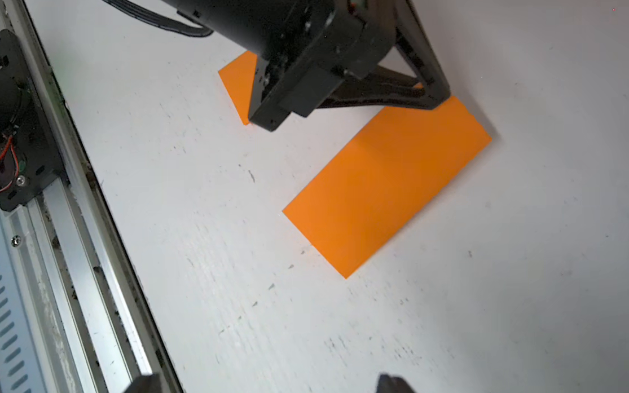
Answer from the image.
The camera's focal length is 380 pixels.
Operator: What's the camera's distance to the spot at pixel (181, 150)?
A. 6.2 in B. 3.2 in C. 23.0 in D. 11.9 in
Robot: D
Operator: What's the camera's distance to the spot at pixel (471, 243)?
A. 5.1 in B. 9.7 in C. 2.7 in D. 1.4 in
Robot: B
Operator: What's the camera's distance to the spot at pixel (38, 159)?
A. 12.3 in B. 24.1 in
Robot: A
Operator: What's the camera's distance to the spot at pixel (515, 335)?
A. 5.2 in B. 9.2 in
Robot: B
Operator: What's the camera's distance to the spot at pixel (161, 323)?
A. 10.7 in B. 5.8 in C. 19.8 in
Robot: A
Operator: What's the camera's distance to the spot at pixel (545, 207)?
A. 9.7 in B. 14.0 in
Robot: A
